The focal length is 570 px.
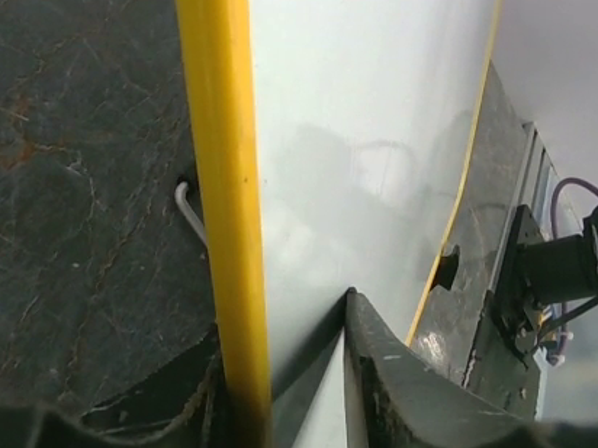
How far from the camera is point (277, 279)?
9.6 centimetres

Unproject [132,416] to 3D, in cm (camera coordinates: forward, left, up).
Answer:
(7.2, 2.1, -2.5)

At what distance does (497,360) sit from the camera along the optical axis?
1.587 feet

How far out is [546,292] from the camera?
0.549 m

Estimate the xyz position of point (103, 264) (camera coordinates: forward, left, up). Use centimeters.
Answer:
(22.2, 7.6, -1.6)

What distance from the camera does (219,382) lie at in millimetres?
90

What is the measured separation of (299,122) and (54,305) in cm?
14.5

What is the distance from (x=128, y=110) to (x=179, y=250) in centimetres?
6.5

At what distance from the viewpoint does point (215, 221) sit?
75 millimetres

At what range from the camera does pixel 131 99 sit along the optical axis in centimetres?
25.5

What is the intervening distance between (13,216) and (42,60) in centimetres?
6.8

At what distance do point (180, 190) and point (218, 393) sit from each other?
0.609 feet

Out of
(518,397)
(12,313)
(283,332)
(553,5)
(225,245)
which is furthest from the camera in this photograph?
(553,5)

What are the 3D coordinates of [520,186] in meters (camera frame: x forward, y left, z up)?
(0.677, -0.265, 0.045)

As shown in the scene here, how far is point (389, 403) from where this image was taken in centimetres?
7.6

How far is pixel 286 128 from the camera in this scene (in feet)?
0.301

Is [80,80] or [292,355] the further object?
[80,80]

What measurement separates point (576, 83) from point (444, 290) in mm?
447

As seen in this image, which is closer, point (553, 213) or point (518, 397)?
point (518, 397)

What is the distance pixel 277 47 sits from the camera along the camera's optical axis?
0.273 ft

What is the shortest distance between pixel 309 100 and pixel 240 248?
3.6 cm

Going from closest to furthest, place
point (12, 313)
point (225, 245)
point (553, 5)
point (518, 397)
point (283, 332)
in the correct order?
point (225, 245)
point (283, 332)
point (12, 313)
point (518, 397)
point (553, 5)
